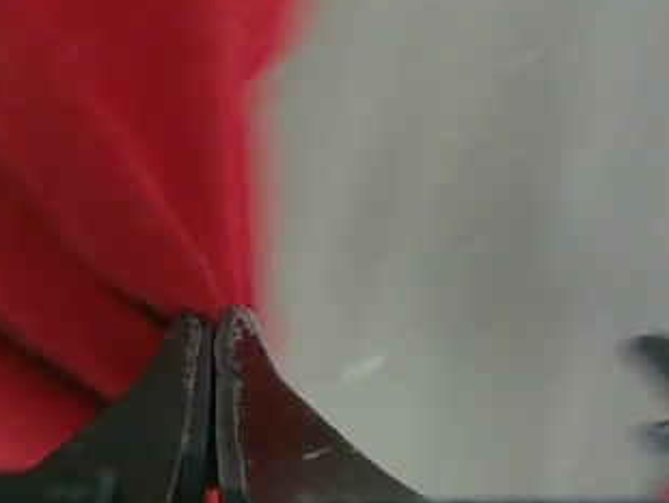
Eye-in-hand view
How far does the red cloth seen at [91, 24] lie from the point of view of this shot?
Answer:
~11.9 inches
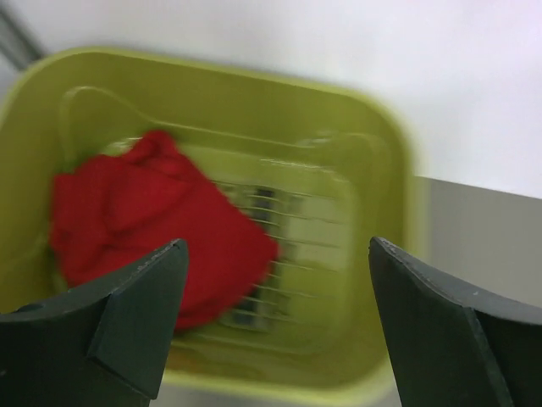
How far does the shirt seen at [147, 225] lie from the point of view of this shot?
Answer:
~14.2 inches
